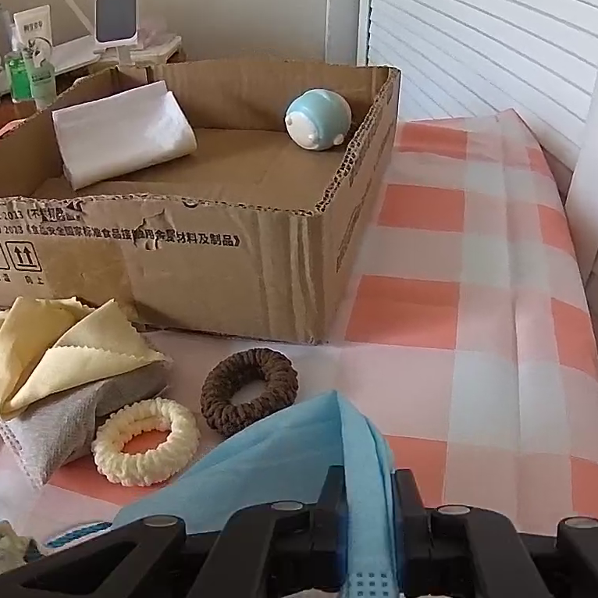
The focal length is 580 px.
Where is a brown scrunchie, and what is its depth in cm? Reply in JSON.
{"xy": [258, 363], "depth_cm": 26.5}
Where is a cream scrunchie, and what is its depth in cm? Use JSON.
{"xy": [166, 416], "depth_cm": 24.3}
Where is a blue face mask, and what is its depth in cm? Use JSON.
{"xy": [279, 458], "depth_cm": 16.0}
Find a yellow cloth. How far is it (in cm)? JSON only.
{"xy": [1, 363], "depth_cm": 23.4}
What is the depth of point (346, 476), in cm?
12.7
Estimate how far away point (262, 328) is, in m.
0.28
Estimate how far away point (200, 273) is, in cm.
26.0
